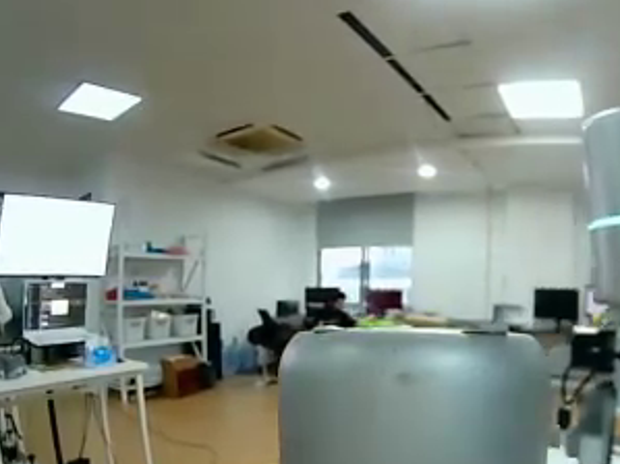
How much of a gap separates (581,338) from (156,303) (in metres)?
4.525

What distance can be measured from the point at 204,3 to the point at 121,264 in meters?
2.691

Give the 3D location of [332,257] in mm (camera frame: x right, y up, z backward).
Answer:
(312, -356, -6019)

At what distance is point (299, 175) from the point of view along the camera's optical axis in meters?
5.276

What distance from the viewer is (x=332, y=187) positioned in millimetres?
5557

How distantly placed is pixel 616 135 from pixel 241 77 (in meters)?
3.167

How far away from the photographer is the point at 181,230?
16.723 feet

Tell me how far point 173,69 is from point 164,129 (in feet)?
3.776

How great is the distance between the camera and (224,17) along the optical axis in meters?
2.429

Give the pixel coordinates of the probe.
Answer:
[413, 429]

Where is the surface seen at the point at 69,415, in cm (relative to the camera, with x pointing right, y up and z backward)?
(-228.0, -143.1, -331.9)

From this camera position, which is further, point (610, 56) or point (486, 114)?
point (486, 114)

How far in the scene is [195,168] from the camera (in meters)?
5.272

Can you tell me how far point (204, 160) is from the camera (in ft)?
16.397

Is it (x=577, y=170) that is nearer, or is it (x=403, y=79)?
(x=403, y=79)

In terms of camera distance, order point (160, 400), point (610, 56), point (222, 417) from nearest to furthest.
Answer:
point (610, 56) < point (222, 417) < point (160, 400)

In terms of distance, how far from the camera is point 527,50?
2.437 m

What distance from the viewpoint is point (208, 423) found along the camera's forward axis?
128.84 inches
